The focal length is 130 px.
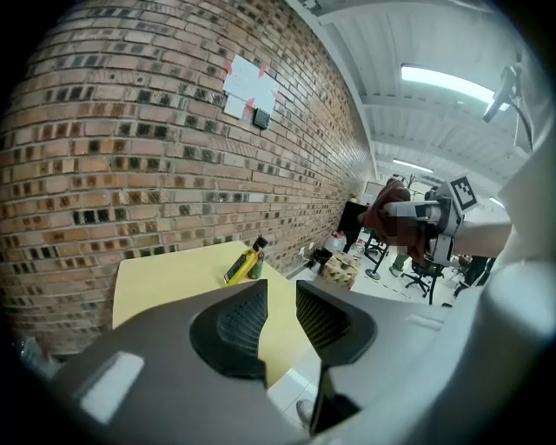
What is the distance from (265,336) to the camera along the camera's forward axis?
10.99 inches

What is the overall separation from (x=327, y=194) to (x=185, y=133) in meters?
1.50

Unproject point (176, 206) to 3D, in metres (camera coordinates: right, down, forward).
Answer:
(-0.430, -0.047, 0.465)

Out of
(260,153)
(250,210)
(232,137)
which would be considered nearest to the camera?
(232,137)

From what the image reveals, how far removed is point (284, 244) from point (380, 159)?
457.9 cm

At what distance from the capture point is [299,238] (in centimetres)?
136.0

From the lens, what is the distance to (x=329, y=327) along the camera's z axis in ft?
0.23

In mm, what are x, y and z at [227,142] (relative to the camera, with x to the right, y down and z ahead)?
(-239, -344, 524)

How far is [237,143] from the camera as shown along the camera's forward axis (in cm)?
56.2

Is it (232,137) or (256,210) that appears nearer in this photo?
(232,137)

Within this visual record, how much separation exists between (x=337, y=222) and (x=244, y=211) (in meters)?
2.03

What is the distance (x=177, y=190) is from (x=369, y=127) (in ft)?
12.86

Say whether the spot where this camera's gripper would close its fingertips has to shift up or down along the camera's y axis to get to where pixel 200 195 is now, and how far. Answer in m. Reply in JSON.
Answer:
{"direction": "up", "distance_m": 0.153}

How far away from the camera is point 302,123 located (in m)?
0.81

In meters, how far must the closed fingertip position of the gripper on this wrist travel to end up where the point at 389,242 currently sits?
0.22

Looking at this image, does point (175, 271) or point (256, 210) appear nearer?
point (175, 271)

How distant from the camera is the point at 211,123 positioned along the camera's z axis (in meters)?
0.44

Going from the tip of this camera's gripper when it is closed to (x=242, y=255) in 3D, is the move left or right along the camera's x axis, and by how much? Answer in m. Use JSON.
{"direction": "left", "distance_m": 0.136}

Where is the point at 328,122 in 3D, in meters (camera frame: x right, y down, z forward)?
(0.468, -0.903, 1.046)

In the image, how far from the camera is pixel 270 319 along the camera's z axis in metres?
0.34

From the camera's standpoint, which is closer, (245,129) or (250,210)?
(245,129)

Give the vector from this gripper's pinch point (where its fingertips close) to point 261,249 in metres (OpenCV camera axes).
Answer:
(-0.071, 0.054, 0.325)

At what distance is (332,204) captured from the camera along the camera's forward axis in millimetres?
1767

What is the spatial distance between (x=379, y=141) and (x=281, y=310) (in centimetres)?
406.0

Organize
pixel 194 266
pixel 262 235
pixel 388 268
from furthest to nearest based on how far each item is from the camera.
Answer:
pixel 388 268 > pixel 262 235 > pixel 194 266

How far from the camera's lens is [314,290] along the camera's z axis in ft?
0.30

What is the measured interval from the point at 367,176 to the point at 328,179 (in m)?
3.02
